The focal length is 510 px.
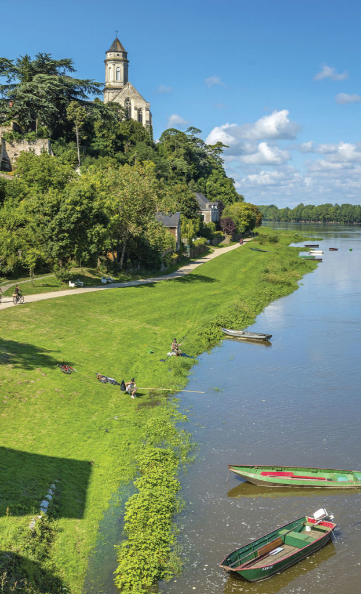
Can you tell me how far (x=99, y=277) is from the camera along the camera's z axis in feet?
201

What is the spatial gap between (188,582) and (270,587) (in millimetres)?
2802

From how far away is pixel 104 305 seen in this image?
163 ft

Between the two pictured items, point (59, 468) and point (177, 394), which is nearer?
point (59, 468)

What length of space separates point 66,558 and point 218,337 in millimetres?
31280

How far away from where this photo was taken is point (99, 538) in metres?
18.2

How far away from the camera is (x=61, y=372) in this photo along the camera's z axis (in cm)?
3200

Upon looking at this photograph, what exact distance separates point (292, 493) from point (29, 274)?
134 ft

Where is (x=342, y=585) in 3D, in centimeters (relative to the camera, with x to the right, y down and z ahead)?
(547, 972, 1708)

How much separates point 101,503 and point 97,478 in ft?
5.68

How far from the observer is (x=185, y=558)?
17703 mm

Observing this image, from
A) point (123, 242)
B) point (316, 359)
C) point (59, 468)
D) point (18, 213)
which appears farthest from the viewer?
point (123, 242)

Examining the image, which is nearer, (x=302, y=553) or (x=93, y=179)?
(x=302, y=553)

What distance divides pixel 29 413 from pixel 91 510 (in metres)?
7.92

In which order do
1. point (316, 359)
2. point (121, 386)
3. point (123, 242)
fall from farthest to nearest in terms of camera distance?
point (123, 242) → point (316, 359) → point (121, 386)

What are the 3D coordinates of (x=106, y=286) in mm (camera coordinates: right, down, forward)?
(-8278, -1141, 57000)

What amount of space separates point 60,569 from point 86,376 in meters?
17.0

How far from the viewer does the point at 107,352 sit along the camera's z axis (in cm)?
3825

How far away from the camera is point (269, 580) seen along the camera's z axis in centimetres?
1731

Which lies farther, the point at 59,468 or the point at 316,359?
the point at 316,359

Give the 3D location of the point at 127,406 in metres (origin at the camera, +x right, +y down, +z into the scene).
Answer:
(-3.08, 6.38, 29.58)

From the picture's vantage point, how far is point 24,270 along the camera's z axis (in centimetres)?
5606

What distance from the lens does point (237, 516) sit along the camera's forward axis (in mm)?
20516
